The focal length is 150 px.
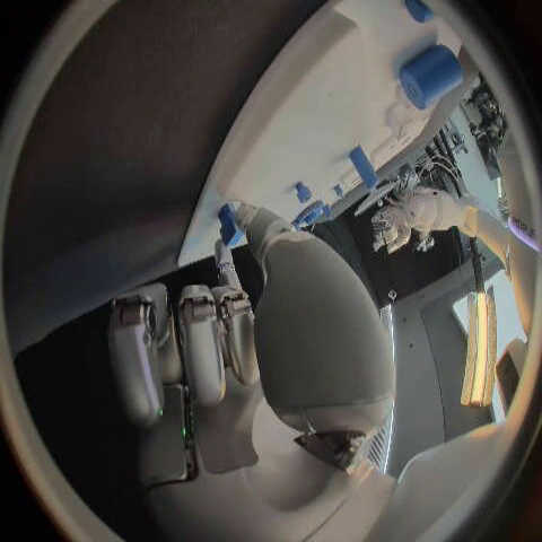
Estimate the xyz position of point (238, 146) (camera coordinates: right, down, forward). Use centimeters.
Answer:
(-1.5, -5.3, 7.1)

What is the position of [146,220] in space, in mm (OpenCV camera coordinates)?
(-82, -27, 83)

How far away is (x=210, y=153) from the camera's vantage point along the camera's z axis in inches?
2.98

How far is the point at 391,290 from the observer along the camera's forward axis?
2152 mm

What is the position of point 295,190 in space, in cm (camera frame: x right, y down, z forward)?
(2.9, -6.5, 14.6)

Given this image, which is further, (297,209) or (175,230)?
(297,209)

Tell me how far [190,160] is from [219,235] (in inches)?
3.88

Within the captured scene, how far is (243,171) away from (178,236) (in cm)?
8.4

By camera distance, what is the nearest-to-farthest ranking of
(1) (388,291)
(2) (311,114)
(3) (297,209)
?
(2) (311,114)
(3) (297,209)
(1) (388,291)

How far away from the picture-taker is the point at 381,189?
4.029 ft

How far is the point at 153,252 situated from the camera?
11.7cm

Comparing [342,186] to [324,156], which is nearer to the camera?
[324,156]

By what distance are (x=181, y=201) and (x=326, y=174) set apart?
0.147 metres

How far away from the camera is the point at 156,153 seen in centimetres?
5.4

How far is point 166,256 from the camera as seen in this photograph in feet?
0.459

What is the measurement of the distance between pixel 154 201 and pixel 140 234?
0.030 meters

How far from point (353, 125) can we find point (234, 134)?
94mm

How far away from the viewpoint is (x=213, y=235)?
161 mm

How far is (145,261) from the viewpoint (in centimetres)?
11.9

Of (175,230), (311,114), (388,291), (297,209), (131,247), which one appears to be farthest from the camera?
(388,291)

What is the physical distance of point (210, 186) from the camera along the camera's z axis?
0.092 metres

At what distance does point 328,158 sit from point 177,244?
0.514 feet

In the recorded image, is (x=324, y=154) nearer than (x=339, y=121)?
No
